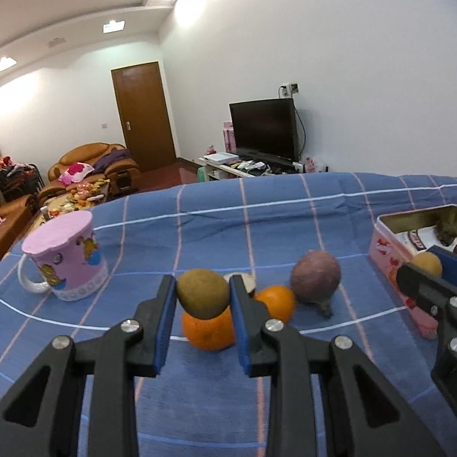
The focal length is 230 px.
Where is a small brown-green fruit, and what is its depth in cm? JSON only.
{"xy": [202, 290], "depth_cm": 10.4}
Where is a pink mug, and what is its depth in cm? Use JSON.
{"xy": [64, 249], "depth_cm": 21.7}
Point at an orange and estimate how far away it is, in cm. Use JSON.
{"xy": [280, 300], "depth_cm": 17.2}
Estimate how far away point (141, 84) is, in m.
3.605
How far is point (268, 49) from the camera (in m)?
1.380
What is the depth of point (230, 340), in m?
0.154
